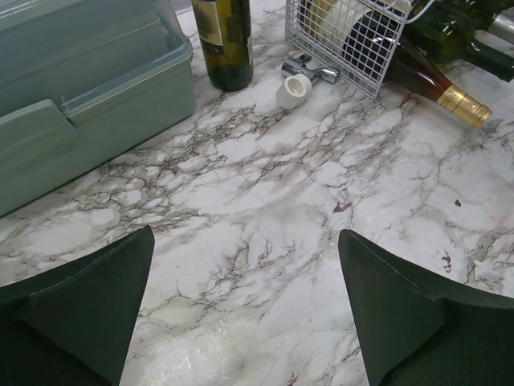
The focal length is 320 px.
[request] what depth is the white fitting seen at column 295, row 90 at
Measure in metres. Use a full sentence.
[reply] The camera is separated from the white fitting seen at column 295, row 90 by 0.446 m.
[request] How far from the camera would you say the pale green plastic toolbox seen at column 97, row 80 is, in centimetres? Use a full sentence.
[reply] Relative to the camera, the pale green plastic toolbox seen at column 97, row 80 sits at a depth of 34.6 cm.
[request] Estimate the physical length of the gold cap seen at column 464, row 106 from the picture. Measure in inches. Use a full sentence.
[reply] Physically, the gold cap seen at column 464, row 106 is about 2.4 in in length.
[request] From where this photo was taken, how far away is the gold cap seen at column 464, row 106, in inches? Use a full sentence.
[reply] The distance between the lens and the gold cap seen at column 464, row 106 is 16.2 in.
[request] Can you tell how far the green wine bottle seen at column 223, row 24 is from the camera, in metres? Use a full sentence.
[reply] The distance from the camera to the green wine bottle seen at column 223, row 24 is 0.398 m.
